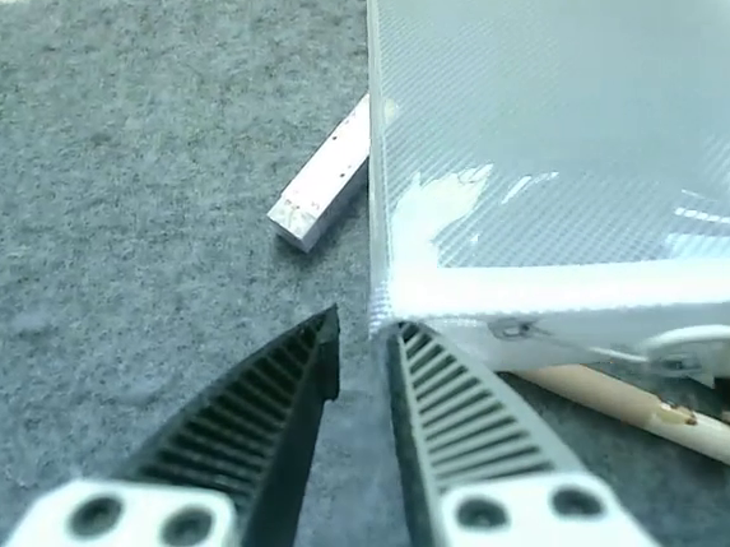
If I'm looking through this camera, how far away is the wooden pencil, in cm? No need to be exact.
16

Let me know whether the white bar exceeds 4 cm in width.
no

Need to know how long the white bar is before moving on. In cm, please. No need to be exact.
5

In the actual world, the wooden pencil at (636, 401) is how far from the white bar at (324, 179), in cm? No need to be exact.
12

